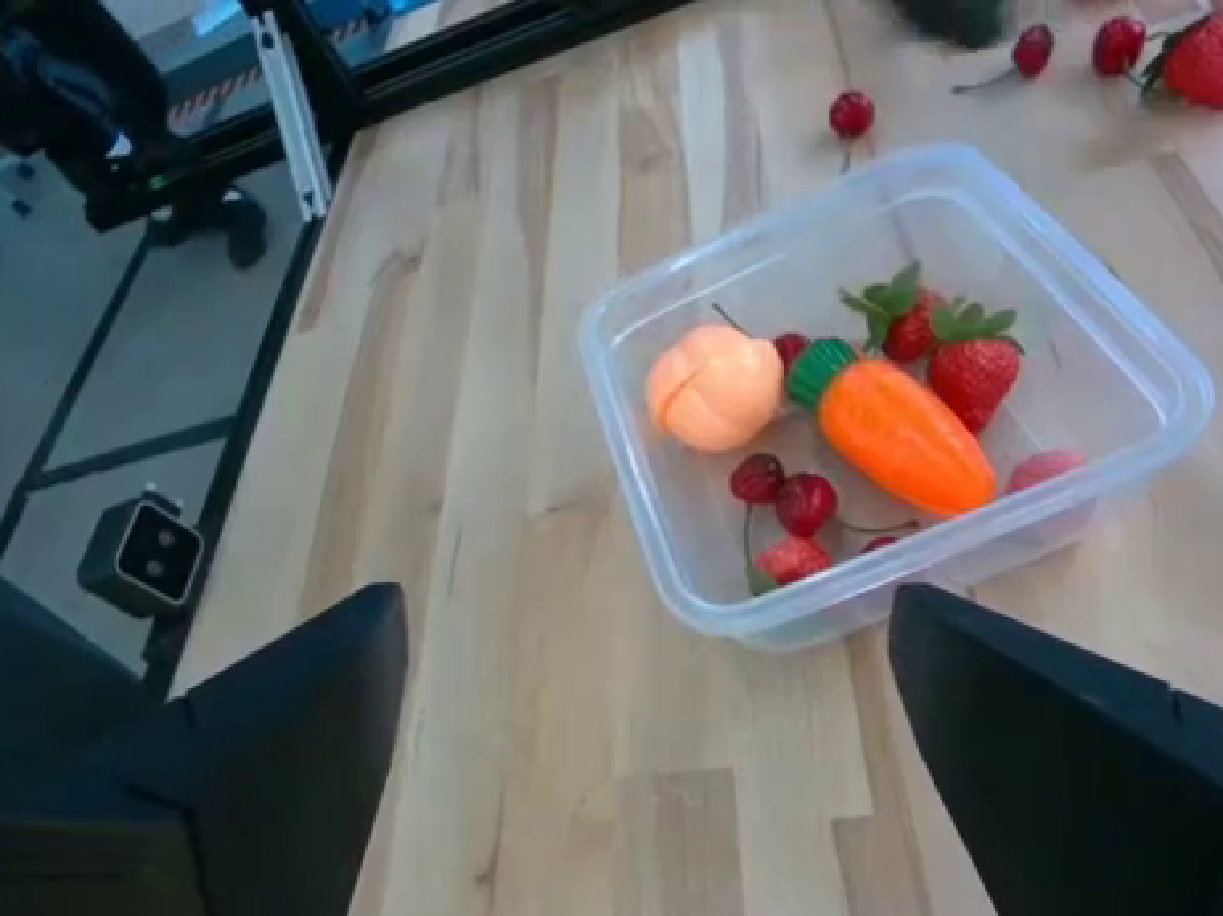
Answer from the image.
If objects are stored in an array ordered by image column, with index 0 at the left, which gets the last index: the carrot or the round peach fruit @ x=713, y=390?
the carrot
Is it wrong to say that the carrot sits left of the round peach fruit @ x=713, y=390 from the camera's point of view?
yes
